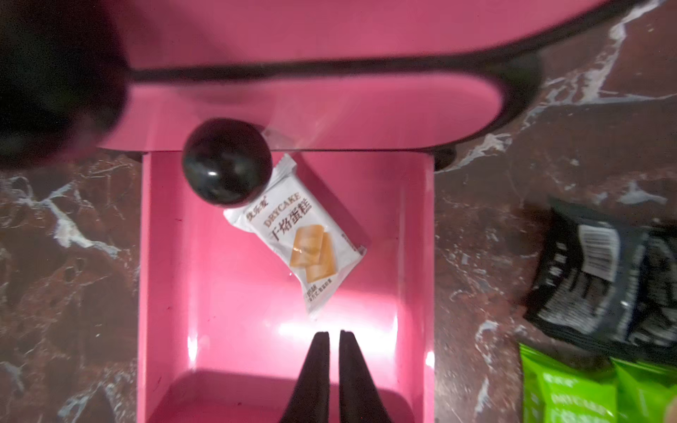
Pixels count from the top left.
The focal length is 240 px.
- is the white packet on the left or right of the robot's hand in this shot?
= left
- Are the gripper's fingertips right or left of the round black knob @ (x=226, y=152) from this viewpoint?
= right
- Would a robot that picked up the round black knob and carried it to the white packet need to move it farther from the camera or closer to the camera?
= farther
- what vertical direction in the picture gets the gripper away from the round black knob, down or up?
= down
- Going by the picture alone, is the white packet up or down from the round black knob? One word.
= down
